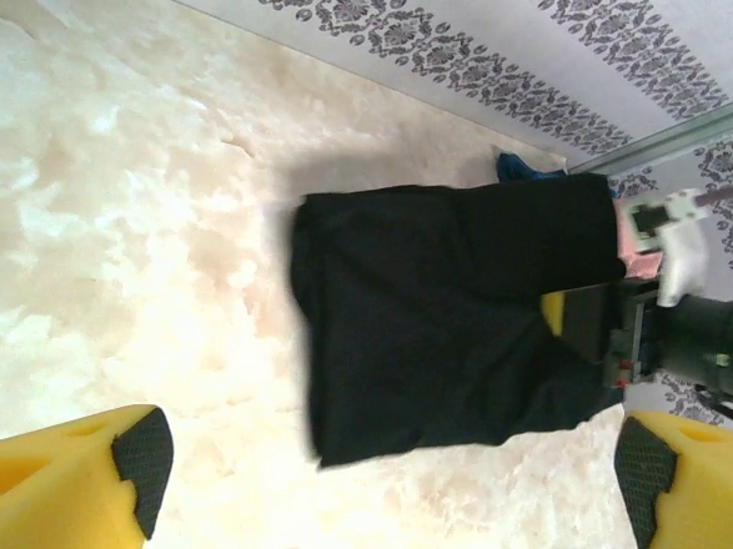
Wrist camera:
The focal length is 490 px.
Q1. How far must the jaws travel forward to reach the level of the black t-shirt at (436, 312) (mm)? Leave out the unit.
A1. 269

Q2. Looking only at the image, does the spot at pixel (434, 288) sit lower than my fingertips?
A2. no

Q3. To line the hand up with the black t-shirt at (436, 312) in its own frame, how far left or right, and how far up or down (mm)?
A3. 36 right; 146 down

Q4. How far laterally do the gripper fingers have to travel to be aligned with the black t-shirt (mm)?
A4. 36 right

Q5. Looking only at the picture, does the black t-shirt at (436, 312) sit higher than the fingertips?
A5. yes

